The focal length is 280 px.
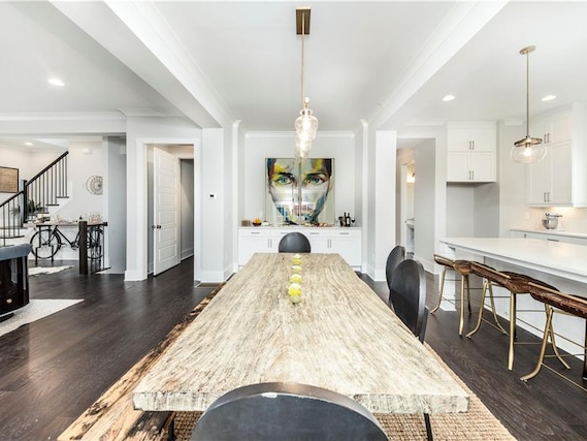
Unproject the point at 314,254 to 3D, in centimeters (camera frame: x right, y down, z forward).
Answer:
(21, 35, 295)

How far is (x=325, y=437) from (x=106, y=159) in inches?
242

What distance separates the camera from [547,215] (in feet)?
15.2

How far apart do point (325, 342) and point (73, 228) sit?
24.3 ft

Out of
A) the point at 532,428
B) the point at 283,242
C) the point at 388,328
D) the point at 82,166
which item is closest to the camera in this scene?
the point at 388,328

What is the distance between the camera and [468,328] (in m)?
2.89

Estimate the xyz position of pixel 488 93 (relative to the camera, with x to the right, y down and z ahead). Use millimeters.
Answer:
(2592, -1693, 3885)

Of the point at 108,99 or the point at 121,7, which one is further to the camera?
the point at 108,99

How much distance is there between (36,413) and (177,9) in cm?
285

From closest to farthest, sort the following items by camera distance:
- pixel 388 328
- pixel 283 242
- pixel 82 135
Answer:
pixel 388 328
pixel 283 242
pixel 82 135

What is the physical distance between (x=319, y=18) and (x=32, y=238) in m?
7.27

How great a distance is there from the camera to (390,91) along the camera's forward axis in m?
3.62

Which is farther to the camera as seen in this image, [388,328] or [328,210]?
[328,210]

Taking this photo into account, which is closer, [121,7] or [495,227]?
[121,7]

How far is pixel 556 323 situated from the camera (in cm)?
250

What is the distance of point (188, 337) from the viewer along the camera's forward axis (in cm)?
104

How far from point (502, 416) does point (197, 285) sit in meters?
3.77

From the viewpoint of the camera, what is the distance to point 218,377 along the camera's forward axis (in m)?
0.80

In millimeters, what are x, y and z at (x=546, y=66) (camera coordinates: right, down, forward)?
(2721, -1660, 3167)

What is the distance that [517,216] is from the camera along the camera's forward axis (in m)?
5.04

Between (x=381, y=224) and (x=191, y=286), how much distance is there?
3.14m

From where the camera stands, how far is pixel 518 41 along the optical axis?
2631mm

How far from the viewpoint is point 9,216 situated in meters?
6.74
